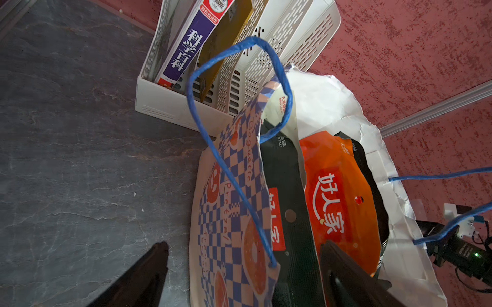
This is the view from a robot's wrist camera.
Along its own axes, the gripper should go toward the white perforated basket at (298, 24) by 0.111 meters to the right and 0.147 meters up.
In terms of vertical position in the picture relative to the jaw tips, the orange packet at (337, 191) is further up.
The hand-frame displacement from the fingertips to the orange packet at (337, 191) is 0.112 meters to the right, 0.045 meters down and 0.103 meters forward.
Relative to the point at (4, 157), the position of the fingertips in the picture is lower.
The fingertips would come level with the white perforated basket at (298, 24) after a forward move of 0.363 meters.
